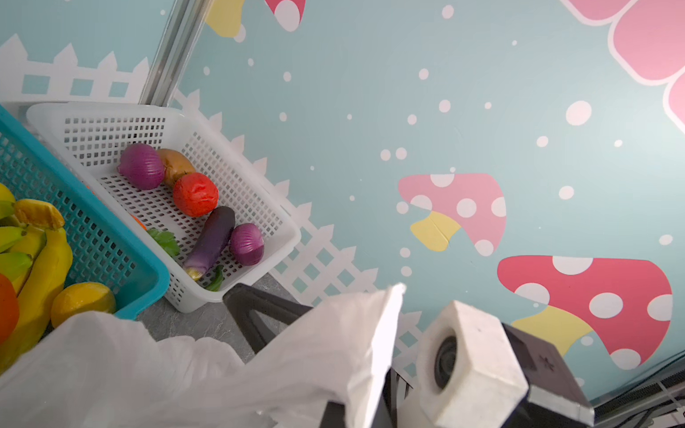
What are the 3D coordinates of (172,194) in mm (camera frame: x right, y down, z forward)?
(-304, -32, 550)

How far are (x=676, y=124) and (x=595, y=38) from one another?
0.155 metres

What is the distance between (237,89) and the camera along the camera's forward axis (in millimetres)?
576

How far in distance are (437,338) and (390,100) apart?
43.6cm

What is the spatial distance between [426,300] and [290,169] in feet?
1.182

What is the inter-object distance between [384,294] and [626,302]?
0.599 metres

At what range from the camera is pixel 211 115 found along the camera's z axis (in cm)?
61.0

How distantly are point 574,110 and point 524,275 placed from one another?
0.254m

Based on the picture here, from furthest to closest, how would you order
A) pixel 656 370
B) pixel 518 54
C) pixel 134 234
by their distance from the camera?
pixel 656 370
pixel 518 54
pixel 134 234

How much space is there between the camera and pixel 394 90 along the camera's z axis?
488mm

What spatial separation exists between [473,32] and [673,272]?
45.7 centimetres

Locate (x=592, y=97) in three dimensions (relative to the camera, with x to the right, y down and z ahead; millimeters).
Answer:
(350, -151, 408)

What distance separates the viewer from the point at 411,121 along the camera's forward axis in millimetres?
493

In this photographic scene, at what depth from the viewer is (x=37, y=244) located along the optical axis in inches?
13.32

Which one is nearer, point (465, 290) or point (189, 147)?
point (465, 290)

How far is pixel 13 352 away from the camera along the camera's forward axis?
0.295 m

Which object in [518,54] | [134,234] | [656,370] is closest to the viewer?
[134,234]

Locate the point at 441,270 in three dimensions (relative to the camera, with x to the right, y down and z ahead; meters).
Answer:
(0.187, 0.100, 0.548)

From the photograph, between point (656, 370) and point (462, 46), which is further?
point (656, 370)

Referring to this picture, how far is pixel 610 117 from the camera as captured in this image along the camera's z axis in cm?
40.7

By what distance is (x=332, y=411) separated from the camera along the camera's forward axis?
6.9cm

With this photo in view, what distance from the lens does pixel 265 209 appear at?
609mm
